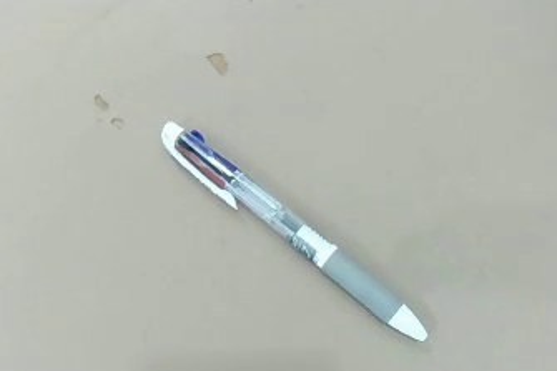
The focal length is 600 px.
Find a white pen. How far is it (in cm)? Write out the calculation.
Pixel: (295, 232)
Endpoints: (165, 128), (421, 340)
Apparent size = sqrt((421 - 165)^2 + (340 - 128)^2) = 332 px
Actual size: about 14.1 cm
Distance = focal length * actual size / apparent size = 600 * 14.1 / 332 = 25.5 cm
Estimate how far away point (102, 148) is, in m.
0.27
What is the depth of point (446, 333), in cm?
23.7
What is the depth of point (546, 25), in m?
0.24
